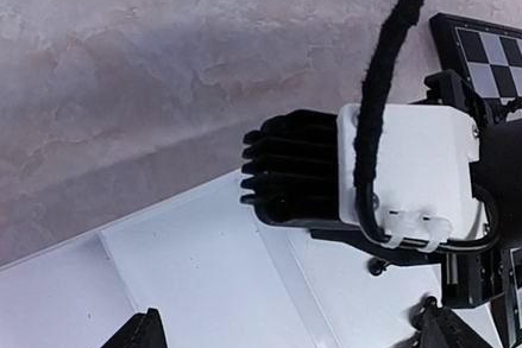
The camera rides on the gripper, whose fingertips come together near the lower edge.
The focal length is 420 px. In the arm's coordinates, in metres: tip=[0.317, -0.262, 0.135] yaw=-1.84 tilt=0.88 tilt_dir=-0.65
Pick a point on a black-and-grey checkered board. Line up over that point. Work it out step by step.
Black-and-grey checkered board: at (495, 57)
Spot straight below the gripper: (191, 300)
Error right in the picture: about 0.253 m
Error up in the picture: about 0.187 m
Picture right, in the arm's axes = (cos(yaw), sin(yaw)) = (cos(-1.84), sin(-1.84)) = (-0.266, -0.964)
Picture up, in the arm's axes = (-sin(yaw), cos(yaw)) = (0.964, -0.266)
Move = error right * picture right + error up * picture up = 0.253 * (-0.266, -0.964) + 0.187 * (0.964, -0.266) = (0.113, -0.294) m
Goal = tip + move = (0.317, -0.262) + (0.113, -0.294) = (0.430, -0.556) m
Length of the move = sqrt(0.113^2 + (-0.294)^2) = 0.315 m
Lined up already (within 0.02 m)? 0.315 >= 0.02, so no
